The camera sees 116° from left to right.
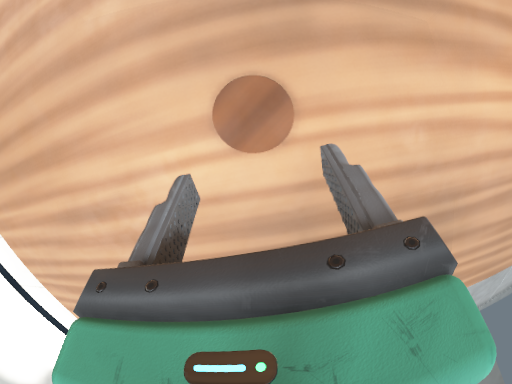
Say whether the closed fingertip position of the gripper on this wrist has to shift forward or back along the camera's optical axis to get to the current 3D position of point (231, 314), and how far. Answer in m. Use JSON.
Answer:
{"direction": "back", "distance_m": 0.100}

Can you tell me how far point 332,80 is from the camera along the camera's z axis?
0.721 feet

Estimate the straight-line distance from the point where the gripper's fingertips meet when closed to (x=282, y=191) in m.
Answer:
0.141

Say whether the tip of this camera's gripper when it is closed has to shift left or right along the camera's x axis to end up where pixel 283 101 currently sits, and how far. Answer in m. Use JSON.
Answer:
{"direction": "right", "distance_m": 0.026}

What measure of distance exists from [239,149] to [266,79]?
0.252 feet

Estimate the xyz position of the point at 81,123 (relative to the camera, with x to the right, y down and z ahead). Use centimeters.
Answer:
(-20.4, -8.0, 24.0)

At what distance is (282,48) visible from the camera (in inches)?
8.06

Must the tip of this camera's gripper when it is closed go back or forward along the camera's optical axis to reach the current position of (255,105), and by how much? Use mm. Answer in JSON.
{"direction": "forward", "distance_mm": 79}

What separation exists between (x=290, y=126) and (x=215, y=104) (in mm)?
76

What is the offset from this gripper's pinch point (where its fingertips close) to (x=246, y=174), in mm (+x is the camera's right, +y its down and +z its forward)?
(-11, -8, 126)

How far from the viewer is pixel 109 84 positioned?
218 millimetres

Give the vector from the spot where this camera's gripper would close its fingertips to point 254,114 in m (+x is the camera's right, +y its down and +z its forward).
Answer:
(-0.002, -0.064, 0.084)

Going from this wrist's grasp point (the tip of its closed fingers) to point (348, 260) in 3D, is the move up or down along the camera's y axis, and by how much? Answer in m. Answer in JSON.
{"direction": "down", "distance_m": 0.028}

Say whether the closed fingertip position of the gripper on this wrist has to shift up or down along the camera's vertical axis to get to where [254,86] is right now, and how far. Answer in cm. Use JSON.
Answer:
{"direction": "up", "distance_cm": 8.7}

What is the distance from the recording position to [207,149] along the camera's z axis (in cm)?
26.2

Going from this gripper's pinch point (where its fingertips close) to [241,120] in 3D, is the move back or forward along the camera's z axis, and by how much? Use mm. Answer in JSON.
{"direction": "forward", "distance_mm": 88}

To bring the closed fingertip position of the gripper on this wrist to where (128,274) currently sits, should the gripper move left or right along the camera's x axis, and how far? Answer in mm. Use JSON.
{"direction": "left", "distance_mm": 41}

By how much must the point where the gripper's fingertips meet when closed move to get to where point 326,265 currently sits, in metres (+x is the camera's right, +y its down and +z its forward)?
(0.017, 0.029, -0.095)

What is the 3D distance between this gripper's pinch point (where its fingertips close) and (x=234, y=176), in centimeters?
13.0

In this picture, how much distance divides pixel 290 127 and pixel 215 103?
0.077 m
